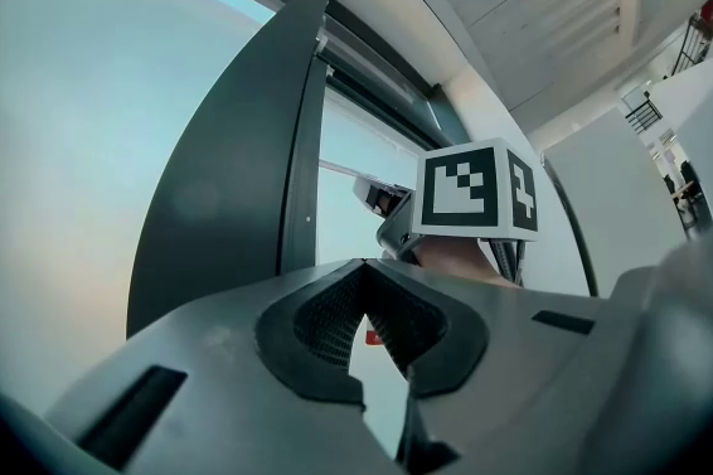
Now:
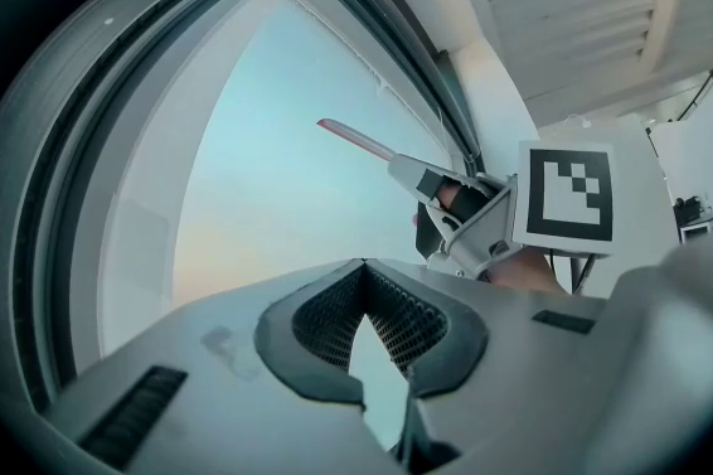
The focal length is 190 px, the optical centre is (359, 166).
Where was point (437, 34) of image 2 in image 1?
[428, 71]
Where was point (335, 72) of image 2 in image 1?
[366, 156]
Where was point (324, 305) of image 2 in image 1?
on the gripper
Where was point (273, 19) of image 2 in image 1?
[320, 131]
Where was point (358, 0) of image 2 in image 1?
[375, 103]
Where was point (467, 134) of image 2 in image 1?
hidden
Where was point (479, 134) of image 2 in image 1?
hidden
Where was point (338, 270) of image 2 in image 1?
on the gripper
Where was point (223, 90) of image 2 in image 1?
[315, 201]
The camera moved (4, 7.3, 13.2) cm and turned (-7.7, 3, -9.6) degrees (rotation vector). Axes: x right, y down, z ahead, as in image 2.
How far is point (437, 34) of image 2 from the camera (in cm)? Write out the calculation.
Match in image 1: (428, 71)
Lens distortion: too large to triangulate
Estimated depth ≈ 91.3 cm
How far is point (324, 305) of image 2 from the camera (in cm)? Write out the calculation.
Match in image 1: it moves with the camera, so can't triangulate
Estimated depth ≈ 7.0 cm
